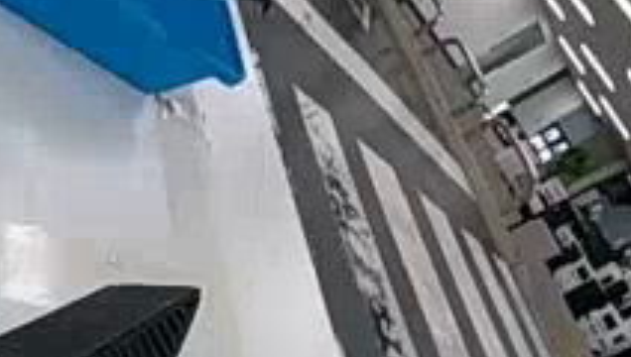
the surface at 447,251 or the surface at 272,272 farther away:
the surface at 447,251
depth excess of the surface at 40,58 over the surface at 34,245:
8.7 cm
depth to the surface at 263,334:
53.3 cm
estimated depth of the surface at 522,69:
809.6 cm
